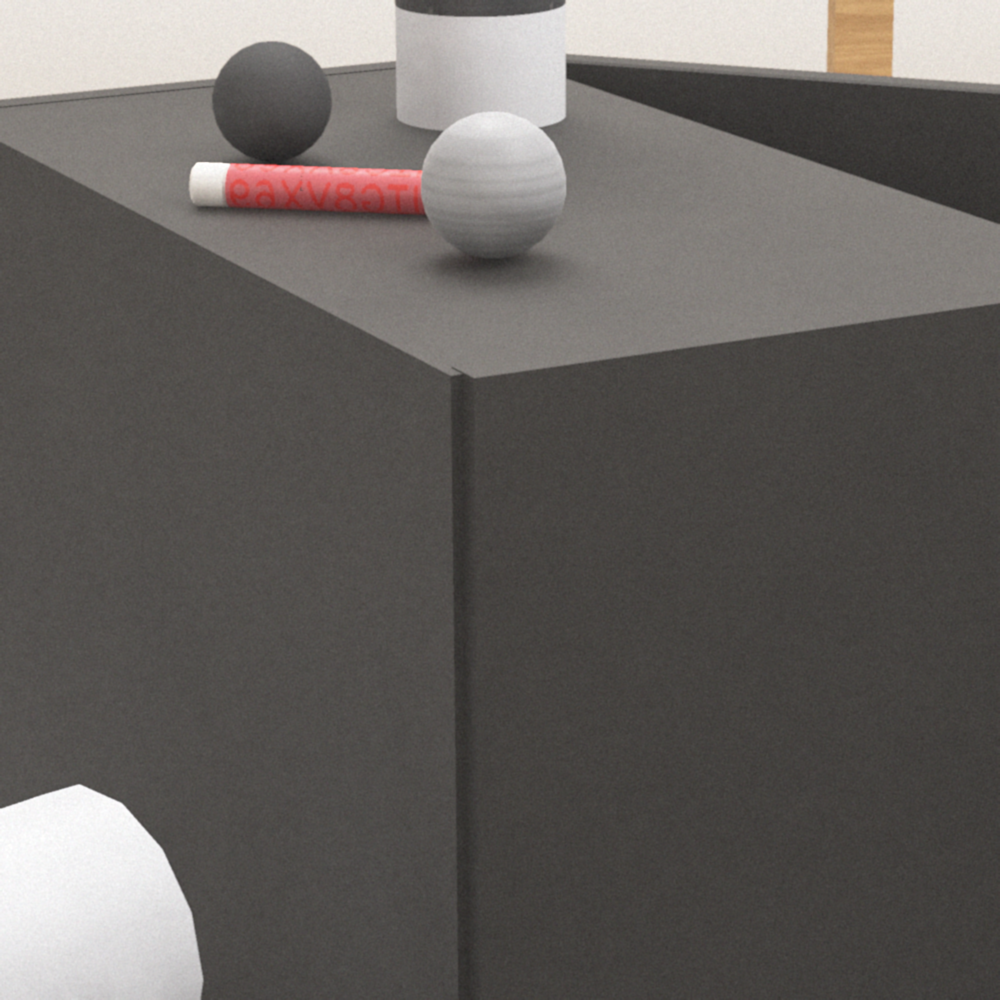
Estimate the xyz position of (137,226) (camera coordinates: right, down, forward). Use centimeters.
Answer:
(-11.4, -8.6, 109.6)

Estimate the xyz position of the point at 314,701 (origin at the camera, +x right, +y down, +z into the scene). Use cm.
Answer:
(-5.4, 5.9, 102.2)

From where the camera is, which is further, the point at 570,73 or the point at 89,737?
the point at 570,73

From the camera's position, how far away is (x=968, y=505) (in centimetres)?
98.8

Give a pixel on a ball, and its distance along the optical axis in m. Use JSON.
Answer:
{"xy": [271, 101], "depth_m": 1.144}

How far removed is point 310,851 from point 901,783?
6.98 inches

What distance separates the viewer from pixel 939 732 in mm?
1005

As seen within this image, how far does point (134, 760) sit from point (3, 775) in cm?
14.9

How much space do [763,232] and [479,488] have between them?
18.9 cm

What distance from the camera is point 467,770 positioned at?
0.942 m

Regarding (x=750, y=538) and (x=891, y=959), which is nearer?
(x=750, y=538)

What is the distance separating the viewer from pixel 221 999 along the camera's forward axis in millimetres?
1129

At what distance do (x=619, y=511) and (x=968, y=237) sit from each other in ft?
0.595

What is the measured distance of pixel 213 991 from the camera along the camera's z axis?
1.134 metres

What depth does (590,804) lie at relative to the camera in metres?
0.955

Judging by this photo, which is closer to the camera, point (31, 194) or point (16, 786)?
point (31, 194)

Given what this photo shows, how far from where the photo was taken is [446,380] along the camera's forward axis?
910 mm

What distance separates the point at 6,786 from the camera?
130.3cm
